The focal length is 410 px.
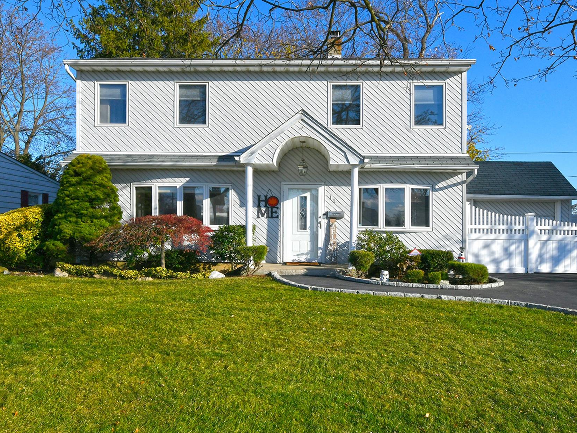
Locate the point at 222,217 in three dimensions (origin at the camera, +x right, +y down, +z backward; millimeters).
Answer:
(-1843, 23, -11639)

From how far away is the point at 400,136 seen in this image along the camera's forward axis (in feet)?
38.1

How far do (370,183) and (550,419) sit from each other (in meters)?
8.55

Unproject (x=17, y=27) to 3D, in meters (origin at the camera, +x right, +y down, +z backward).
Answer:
(-3.10, -2.16, -4.78)

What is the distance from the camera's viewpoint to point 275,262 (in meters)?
11.6

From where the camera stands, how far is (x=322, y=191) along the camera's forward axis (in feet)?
38.0

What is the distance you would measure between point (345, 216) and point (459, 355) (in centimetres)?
705

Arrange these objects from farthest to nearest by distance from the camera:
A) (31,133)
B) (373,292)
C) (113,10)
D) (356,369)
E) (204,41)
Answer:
(31,133), (113,10), (204,41), (373,292), (356,369)

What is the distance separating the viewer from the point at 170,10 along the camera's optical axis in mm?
5429

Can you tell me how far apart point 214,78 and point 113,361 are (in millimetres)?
9283

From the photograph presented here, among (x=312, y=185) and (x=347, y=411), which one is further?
(x=312, y=185)

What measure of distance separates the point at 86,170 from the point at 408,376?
9230 mm

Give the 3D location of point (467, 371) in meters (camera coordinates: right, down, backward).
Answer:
(1.86, 1.61, -4.23)

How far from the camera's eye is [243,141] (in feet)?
38.8

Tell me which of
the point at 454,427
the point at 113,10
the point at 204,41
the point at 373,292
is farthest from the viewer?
the point at 113,10

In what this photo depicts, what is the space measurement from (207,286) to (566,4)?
24.0ft

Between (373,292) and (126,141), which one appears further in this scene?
(126,141)

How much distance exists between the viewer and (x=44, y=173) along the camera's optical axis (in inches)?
786

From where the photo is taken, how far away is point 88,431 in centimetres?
316

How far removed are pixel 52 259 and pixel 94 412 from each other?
8146mm

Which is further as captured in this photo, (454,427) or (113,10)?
(113,10)

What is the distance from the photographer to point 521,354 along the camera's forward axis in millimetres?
4731

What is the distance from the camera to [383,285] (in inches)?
344
